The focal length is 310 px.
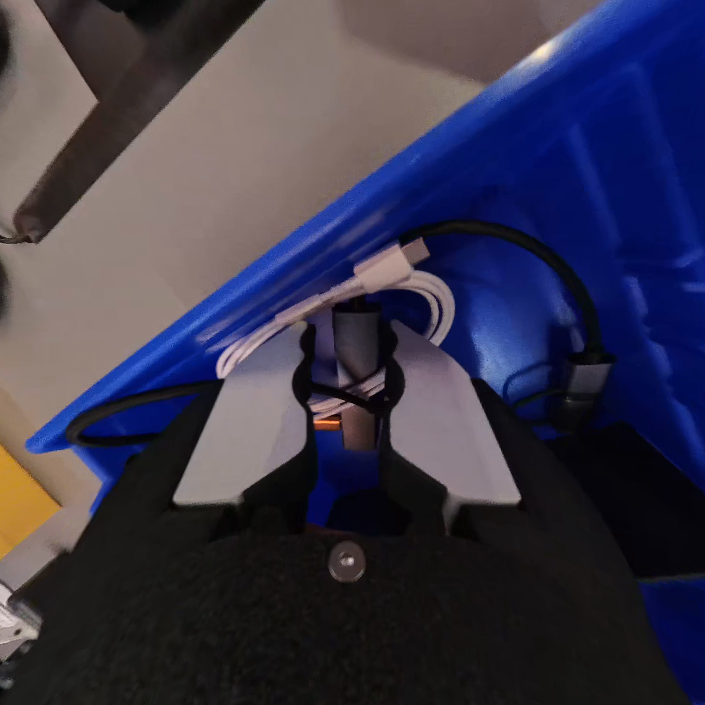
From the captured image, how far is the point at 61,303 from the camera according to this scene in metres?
0.229

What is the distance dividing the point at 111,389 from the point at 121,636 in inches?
2.78

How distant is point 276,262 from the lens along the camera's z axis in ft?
0.214

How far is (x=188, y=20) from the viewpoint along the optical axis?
0.457 ft

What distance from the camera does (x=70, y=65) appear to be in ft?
0.522

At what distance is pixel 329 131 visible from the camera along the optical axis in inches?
5.62

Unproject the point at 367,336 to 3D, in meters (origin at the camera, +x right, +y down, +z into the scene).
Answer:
(0.006, -0.007, 0.131)

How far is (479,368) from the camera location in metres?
0.167

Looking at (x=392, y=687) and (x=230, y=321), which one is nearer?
(x=392, y=687)

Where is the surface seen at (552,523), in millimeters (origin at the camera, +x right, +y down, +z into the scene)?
(38, 32, 58)

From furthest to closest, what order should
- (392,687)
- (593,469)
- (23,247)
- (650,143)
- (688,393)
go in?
(23,247) > (593,469) > (688,393) > (650,143) > (392,687)

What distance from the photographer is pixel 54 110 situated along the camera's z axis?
17.1 centimetres

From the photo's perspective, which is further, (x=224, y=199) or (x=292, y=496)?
(x=224, y=199)

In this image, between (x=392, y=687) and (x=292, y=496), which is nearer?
(x=392, y=687)

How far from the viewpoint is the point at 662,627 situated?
18.2 centimetres

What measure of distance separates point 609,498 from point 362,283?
0.134m

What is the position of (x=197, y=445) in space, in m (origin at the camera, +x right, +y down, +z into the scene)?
(-0.037, 0.022, 0.073)

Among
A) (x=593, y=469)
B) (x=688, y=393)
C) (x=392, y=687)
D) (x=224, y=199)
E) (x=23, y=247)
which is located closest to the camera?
(x=392, y=687)

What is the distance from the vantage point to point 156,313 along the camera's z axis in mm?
210

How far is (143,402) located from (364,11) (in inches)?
6.83

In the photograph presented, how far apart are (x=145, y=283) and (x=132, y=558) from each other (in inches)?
7.75

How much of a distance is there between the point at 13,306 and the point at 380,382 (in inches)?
11.98

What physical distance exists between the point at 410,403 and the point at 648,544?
10.5cm
